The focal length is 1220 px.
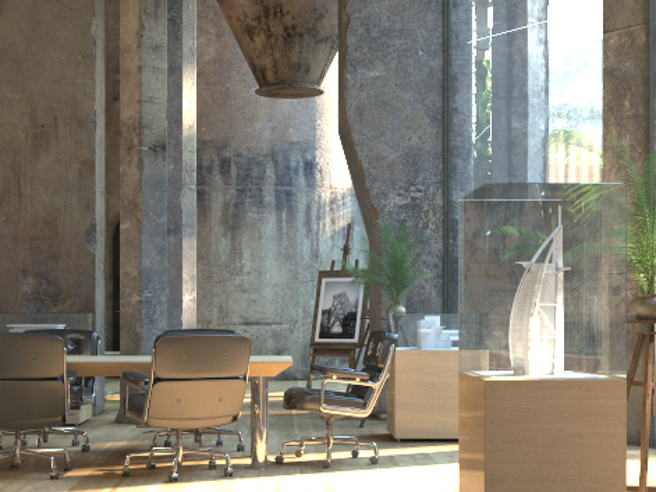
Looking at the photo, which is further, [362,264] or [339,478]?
[362,264]

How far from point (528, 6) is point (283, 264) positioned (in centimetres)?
1155

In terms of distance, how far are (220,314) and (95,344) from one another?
9251 mm

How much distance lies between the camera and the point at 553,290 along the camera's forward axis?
3416 centimetres

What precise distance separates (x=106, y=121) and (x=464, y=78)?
9.23m

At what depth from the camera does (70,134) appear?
12061 millimetres

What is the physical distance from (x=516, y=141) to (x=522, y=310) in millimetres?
8348

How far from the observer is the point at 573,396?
16.8 feet

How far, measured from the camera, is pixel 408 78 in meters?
11.7

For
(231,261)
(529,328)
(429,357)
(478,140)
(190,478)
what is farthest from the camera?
(478,140)

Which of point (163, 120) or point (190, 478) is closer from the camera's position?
point (190, 478)

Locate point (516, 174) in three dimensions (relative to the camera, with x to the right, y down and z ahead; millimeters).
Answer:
(4030, -1509, 26623)

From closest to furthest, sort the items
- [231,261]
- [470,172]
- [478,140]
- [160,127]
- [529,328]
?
1. [160,127]
2. [231,261]
3. [470,172]
4. [529,328]
5. [478,140]

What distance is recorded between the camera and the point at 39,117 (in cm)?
1206

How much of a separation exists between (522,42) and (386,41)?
1607 cm

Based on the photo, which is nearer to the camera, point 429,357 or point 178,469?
point 178,469

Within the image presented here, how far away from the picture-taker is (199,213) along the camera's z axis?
18.6 metres

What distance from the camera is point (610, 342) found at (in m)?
61.7

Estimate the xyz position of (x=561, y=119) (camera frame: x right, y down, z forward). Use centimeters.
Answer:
(670, -361, 3573)

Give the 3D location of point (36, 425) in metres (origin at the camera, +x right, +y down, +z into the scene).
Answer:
(-1.76, 1.09, 7.30)

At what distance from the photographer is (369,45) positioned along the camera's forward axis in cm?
1172

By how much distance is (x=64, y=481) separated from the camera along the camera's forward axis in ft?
23.6

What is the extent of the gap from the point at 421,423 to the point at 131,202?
11.6 feet
